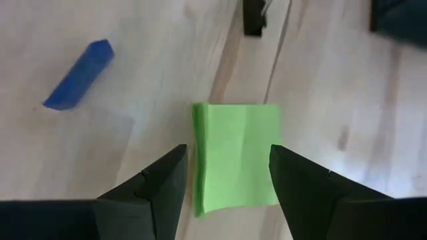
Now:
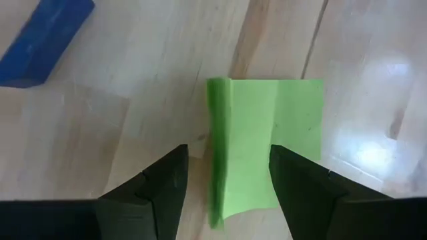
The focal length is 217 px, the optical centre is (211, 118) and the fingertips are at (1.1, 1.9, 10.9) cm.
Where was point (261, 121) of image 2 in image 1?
[233, 135]
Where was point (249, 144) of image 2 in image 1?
[224, 152]
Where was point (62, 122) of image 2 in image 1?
[85, 135]
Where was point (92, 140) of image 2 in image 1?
[105, 149]
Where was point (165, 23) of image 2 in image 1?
[162, 65]
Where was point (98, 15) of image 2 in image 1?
[116, 60]
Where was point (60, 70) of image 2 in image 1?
[87, 97]
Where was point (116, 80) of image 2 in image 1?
[126, 104]
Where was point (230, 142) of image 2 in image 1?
[210, 151]
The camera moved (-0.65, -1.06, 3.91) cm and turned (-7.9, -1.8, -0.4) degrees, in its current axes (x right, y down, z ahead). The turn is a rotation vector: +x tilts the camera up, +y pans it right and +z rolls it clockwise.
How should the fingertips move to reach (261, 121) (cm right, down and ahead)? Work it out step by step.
Match in image 1: (233, 135)
Lens distortion: small
Without the rotation = (233, 135) rotated by (7.9, 1.8, 0.4) degrees = (240, 105)
Parallax in x = 240 − 261 = -21 px
Pixels from centre = 240 − 211 = 29 px
Depth = (focal length × move right − pixels from centre × move ahead) ÷ parallax = (217 × (-0.65) − 29 × 3.91) ÷ (-21) = (-141.05 − 113.39) ÷ (-21) = -254.44 ÷ (-21) = 12.1 cm
Right of the camera = (x − centre x) × depth ÷ focal length = (261 − 211) × 12.1 ÷ 217 = 2.8 cm
Down from the camera = (y − centre y) × depth ÷ focal length = (121 − 118) × 12.1 ÷ 217 = 0.2 cm
From the fingertips = (right, down, depth) − fingertips = (2.8, 0.2, 12.1) − (1.1, 1.9, 10.9) = (1.7, -1.7, 1.2) cm
If I closed now, would that point be between the fingertips? no
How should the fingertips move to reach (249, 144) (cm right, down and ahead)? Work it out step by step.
Match in image 1: (224, 152)
Lens distortion: small
Without the rotation = (224, 152) rotated by (7.9, 1.8, 0.4) degrees = (231, 122)
Parallax in y = 122 − 144 = -22 px
Pixels from centre = 122 − 118 = 4 px
Depth = (focal length × move down − pixels from centre × move ahead) ÷ parallax = (217 × (-1.06) − 4 × 3.91) ÷ (-22) = (-230.02 − 15.64) ÷ (-22) = -245.66 ÷ (-22) = 11.2 cm
Right of the camera = (x − centre x) × depth ÷ focal length = (249 − 211) × 11.2 ÷ 217 = 2.0 cm
Down from the camera = (y − centre y) × depth ÷ focal length = (144 − 118) × 11.2 ÷ 217 = 1.3 cm
From the fingertips = (right, down, depth) − fingertips = (2.0, 1.3, 11.2) − (1.1, 1.9, 10.9) = (0.9, -0.6, 0.3) cm
If I closed now, would that point be between the fingertips? yes
